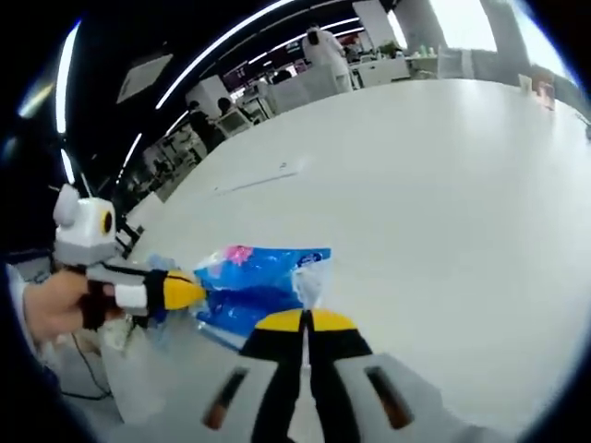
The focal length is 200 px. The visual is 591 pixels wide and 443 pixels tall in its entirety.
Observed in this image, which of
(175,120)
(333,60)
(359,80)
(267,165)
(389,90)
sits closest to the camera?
(267,165)

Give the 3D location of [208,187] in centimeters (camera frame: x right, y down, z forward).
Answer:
(-26.9, -10.3, 49.3)

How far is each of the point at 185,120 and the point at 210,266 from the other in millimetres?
5704

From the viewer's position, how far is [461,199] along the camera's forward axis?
143mm

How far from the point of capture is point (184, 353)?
6.09 inches

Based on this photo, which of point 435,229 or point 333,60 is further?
point 333,60

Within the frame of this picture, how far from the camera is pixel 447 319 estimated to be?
9.1cm

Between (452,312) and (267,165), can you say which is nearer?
(452,312)

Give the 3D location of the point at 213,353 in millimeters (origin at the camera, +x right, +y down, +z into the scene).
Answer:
(-89, 129, 145)

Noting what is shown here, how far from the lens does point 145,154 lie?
3.852 meters

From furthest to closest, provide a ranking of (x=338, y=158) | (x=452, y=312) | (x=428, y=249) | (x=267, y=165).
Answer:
(x=267, y=165) → (x=338, y=158) → (x=428, y=249) → (x=452, y=312)

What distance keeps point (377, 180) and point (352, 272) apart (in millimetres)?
121

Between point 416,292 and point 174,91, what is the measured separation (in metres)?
6.073

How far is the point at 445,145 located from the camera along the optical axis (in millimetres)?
202

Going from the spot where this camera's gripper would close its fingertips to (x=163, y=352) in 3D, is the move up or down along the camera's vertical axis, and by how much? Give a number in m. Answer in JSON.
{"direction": "down", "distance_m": 0.116}

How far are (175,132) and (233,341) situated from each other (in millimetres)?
5786

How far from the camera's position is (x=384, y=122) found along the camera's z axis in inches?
12.51

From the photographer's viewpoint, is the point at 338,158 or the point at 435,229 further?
the point at 338,158

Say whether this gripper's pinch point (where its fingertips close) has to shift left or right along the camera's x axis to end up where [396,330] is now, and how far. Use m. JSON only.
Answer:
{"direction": "right", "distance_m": 0.051}

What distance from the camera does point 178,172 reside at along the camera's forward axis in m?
4.373

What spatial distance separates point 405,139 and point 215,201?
1.259ft

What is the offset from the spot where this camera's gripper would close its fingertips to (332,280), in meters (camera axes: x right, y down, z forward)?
(0.013, -0.009, 0.028)

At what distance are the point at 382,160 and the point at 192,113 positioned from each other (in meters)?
3.791

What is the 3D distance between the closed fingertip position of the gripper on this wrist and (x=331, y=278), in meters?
0.033

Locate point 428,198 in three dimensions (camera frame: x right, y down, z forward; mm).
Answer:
(125, -25, 163)

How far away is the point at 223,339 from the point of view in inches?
5.83

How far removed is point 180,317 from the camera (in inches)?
7.77
